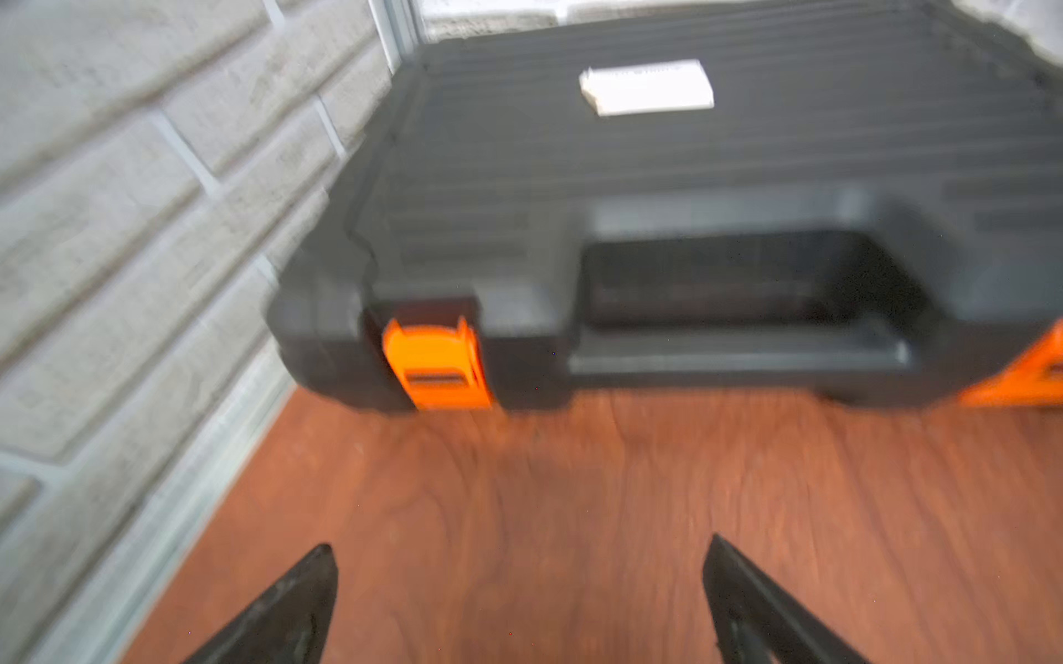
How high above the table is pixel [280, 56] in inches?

4.2 inches

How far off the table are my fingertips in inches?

2.8 inches

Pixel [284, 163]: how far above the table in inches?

2.4 inches

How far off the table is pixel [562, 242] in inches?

3.1 inches

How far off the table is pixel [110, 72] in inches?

5.3 inches

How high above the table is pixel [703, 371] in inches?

2.0 inches

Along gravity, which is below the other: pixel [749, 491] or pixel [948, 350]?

pixel [749, 491]

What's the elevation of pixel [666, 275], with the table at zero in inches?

2.1 inches

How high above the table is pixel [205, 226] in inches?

2.6 inches

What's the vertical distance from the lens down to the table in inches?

7.0 inches

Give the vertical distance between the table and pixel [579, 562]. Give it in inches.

0.0 inches

